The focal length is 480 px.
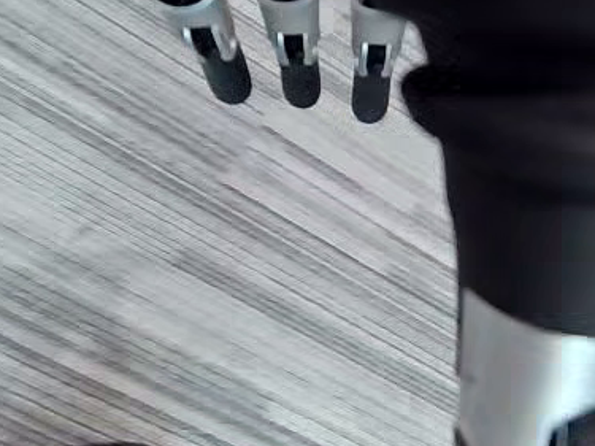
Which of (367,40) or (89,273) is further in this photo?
(89,273)

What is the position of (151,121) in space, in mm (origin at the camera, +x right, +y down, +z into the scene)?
(-150, -107, 528)

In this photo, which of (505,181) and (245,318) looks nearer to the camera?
(505,181)

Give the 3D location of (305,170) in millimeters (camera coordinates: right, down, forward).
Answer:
(10, -59, 543)

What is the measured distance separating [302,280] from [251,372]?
0.10 m

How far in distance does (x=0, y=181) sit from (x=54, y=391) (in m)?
0.20

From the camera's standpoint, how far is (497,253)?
0.06m

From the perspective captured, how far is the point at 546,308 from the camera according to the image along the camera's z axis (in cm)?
5.5

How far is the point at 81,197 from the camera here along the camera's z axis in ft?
1.67

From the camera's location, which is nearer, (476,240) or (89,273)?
(476,240)

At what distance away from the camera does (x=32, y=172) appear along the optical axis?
0.51 metres

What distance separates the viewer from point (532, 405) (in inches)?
2.35

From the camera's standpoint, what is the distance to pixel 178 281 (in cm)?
50.5

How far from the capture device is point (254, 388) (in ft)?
1.62

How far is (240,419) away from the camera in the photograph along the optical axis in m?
0.48

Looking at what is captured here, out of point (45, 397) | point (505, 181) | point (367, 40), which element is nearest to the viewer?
point (505, 181)

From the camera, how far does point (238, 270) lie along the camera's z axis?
20.21 inches

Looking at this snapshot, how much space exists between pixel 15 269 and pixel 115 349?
117 mm

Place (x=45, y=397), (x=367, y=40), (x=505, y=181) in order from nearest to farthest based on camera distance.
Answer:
(x=505, y=181), (x=367, y=40), (x=45, y=397)

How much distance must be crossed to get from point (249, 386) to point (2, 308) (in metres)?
0.23

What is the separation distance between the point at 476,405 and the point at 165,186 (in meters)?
0.48

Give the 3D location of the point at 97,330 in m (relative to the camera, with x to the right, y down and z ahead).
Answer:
(-0.182, 0.099, 0.487)

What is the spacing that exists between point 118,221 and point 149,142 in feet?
0.28
